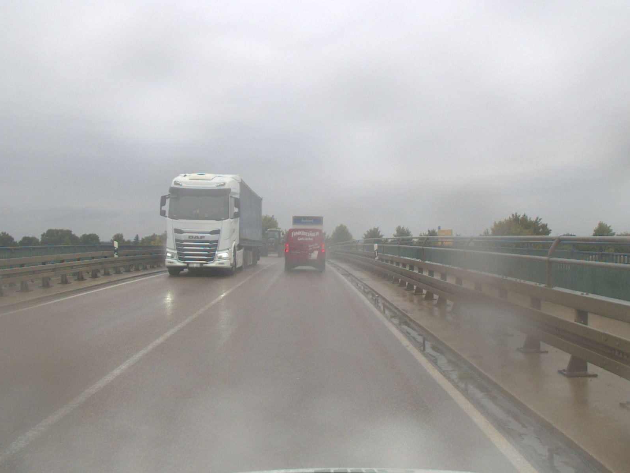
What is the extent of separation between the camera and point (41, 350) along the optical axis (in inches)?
326

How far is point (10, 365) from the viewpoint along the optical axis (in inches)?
291

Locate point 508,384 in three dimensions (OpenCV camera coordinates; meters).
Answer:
(1.92, 1.41, 6.28)

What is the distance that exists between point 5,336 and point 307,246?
18.8 metres

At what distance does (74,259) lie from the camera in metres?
21.9

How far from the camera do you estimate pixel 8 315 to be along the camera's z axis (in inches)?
470

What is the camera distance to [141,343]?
8779 millimetres

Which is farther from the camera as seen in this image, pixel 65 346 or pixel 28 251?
pixel 28 251

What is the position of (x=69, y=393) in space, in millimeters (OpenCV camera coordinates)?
(-2301, 1401, 6024)

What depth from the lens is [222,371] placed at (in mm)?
7156

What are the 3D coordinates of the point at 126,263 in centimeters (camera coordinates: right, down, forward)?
(-705, 95, 2407)

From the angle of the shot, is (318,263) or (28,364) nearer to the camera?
(28,364)

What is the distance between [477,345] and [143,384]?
4.25 metres

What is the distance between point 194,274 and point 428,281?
42.7 feet

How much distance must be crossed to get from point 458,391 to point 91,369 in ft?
13.1

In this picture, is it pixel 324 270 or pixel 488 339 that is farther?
pixel 324 270

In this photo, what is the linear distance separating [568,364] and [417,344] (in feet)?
7.57

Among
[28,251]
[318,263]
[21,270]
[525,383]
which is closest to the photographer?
[525,383]

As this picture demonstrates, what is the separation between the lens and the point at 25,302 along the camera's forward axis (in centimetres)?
1404

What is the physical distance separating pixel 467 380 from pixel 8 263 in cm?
1216

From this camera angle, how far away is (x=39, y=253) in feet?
62.2

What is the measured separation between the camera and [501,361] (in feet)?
23.8

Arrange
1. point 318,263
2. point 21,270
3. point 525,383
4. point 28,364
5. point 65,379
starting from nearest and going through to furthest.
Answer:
point 525,383
point 65,379
point 28,364
point 21,270
point 318,263
